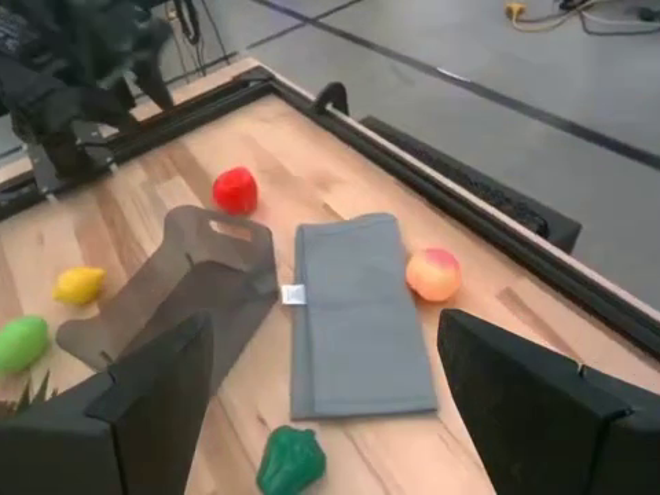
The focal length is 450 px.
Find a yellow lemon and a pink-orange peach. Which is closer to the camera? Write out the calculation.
Yellow lemon: pixel (80, 281), depth ≈ 51.7 cm
Pink-orange peach: pixel (435, 267), depth ≈ 42.3 cm
Depths: 42.3 < 51.7
Answer: pink-orange peach
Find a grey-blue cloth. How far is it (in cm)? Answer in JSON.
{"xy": [360, 363], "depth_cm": 40.1}
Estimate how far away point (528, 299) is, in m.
0.426
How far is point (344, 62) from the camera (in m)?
2.751
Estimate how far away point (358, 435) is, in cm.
37.1
